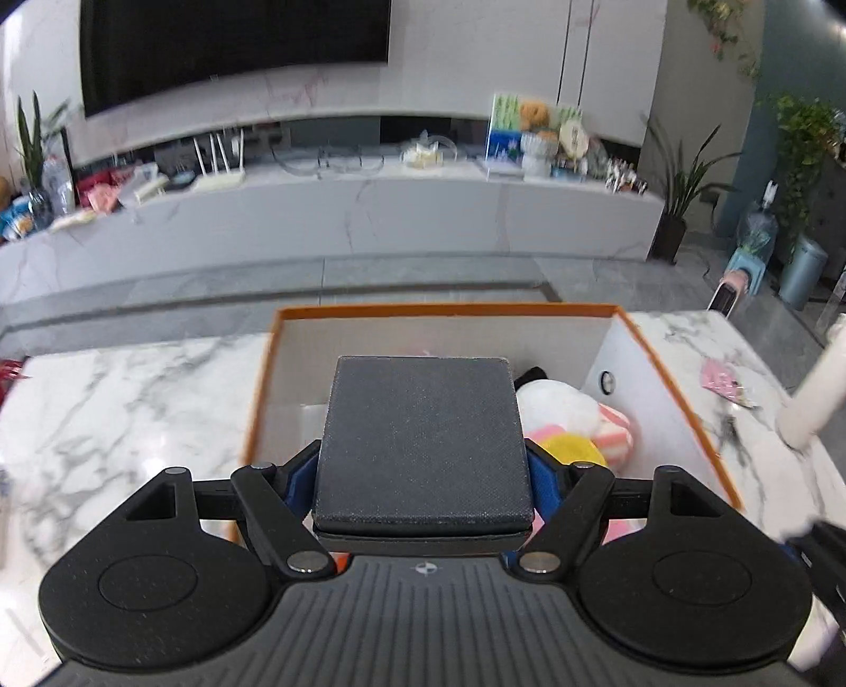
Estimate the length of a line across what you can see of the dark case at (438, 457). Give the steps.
True size ≈ 6.1 cm
Opposite edges: (319, 455), (528, 459)
Size in pixels = sqrt((528 - 319)^2 + (459 - 455)^2) = 209 px
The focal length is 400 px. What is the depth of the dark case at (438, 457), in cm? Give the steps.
Depth = focal length * true size / size in pixels = 400 * 6.1 / 209 = 11.7 cm
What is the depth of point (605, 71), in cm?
113.3
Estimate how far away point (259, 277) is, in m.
1.225
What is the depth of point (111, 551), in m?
0.049
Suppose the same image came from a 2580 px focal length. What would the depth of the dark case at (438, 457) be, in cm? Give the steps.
Depth = focal length * true size / size in pixels = 2580 * 6.1 / 209 = 75.3 cm
